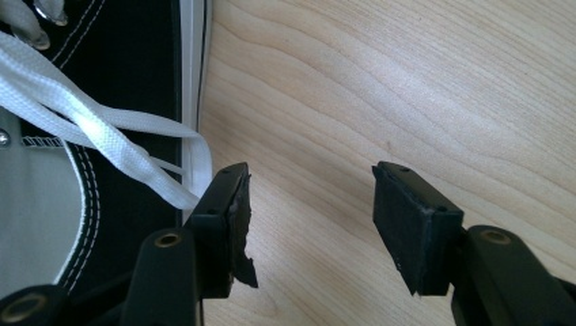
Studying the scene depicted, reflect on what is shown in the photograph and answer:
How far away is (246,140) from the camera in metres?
0.15

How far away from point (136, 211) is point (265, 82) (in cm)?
8.9

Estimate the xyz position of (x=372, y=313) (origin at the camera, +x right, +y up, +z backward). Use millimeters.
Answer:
(43, -75, -147)

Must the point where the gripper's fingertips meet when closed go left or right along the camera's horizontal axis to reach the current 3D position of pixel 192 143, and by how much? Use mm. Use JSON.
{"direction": "left", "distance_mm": 49}

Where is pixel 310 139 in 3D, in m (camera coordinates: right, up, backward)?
(0.012, 0.012, -0.152)

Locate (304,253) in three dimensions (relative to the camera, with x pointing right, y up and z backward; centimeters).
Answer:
(0.9, -4.6, -15.0)

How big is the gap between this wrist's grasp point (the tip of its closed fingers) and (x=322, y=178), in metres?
0.04

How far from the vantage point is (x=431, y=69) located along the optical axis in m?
0.15

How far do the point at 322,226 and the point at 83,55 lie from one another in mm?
123

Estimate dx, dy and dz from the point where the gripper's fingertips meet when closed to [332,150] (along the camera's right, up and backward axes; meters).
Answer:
(0.014, 0.013, -0.039)

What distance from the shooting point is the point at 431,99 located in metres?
0.15

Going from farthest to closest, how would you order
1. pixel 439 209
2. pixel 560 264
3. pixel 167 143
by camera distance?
pixel 560 264 > pixel 167 143 > pixel 439 209

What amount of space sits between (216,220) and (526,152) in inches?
6.04

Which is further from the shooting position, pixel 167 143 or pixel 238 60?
pixel 238 60

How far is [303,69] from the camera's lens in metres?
0.15

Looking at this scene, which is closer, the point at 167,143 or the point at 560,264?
the point at 167,143

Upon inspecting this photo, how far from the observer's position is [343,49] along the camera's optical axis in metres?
0.15

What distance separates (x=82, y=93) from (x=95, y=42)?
31 millimetres

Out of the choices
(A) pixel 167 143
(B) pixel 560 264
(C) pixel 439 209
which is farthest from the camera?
(B) pixel 560 264

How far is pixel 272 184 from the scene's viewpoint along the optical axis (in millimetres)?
153

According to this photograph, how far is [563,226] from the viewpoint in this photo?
140mm

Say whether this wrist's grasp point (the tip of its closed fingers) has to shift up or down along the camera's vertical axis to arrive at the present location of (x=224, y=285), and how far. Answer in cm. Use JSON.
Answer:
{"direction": "down", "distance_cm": 2.4}

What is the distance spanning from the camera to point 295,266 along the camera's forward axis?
151 millimetres

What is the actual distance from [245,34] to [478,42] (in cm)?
11.9

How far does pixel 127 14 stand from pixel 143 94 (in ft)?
0.10

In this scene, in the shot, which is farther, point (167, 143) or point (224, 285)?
point (167, 143)

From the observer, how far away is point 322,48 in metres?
0.15
